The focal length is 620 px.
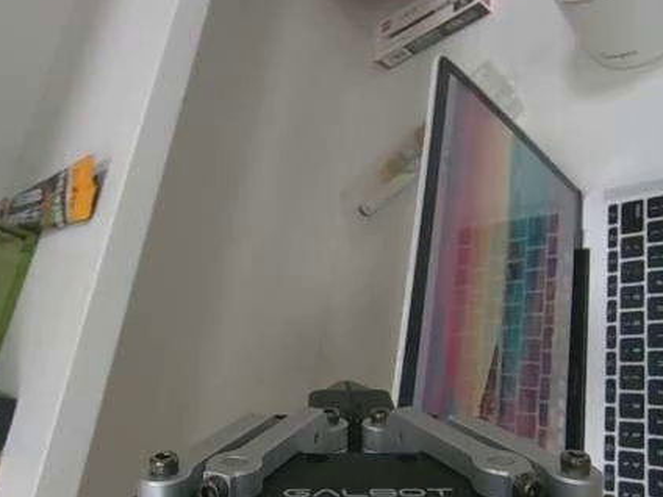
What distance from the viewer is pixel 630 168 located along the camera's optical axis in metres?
0.48

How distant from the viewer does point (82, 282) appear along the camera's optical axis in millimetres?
280

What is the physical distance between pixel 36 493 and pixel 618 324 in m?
0.38

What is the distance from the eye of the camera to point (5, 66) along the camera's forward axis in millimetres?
487

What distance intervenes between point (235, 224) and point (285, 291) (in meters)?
0.09

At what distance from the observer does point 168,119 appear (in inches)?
12.12

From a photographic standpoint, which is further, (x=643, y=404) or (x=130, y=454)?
(x=130, y=454)

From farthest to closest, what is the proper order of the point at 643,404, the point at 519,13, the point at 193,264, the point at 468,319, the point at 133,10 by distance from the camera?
the point at 519,13 → the point at 193,264 → the point at 643,404 → the point at 133,10 → the point at 468,319

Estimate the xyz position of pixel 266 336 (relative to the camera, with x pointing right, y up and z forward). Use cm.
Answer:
(-6.6, -9.0, 62.5)

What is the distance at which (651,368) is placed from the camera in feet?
1.35

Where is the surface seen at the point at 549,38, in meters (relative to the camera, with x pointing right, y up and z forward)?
(0.207, 0.200, 0.590)

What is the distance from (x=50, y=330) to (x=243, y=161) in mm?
374

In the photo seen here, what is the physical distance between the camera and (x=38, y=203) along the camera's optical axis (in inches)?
13.79

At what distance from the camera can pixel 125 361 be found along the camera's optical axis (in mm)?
519

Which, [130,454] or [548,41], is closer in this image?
[130,454]

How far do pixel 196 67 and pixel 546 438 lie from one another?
0.46 m

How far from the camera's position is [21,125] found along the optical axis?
0.49 m

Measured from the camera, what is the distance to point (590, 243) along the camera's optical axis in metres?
0.48

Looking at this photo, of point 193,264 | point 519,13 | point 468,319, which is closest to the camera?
point 468,319

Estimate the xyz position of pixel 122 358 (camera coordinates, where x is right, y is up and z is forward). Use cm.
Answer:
(-17.7, -9.4, 51.7)

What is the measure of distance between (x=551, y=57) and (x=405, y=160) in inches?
6.73

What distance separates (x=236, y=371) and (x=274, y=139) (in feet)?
0.82

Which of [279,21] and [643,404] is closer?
[643,404]
